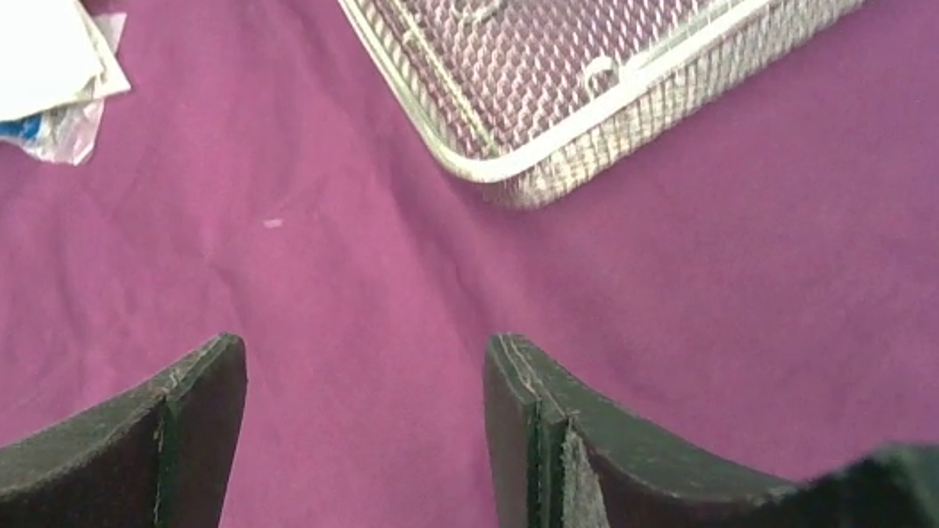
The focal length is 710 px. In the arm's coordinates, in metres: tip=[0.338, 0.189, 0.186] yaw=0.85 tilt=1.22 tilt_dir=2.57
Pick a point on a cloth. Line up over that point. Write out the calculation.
Cloth: pixel (759, 281)
Spot straight below the gripper: (521, 416)
Error right in the picture ≈ 0.097 m
Error up in the picture ≈ 0.046 m
Picture right, in the arm's axes = (cos(yaw), sin(yaw)) = (cos(0.85), sin(0.85)) = (0.660, 0.751)
Picture up, in the arm's axes = (-sin(yaw), cos(yaw)) = (-0.751, 0.660)
Move = error right · picture right + error up · picture up = 0.097 · (0.660, 0.751) + 0.046 · (-0.751, 0.660) = (0.029, 0.103) m
Target = tip + move = (0.338, 0.189) + (0.029, 0.103) = (0.367, 0.292) m
Distance to move = √(0.029² + 0.103²) = 0.107 m
Lined up already (within 0.02 m)? 0.107 ≥ 0.02, so no
